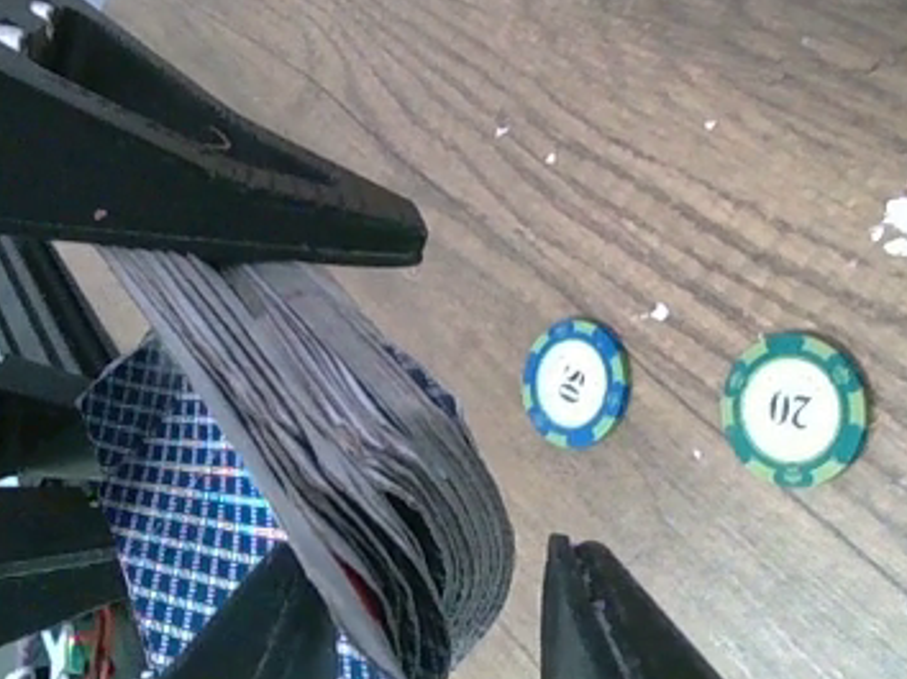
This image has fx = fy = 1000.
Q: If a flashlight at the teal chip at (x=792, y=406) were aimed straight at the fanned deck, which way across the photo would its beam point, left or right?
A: Left.
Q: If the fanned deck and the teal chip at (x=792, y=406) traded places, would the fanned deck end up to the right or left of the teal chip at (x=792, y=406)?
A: Right.
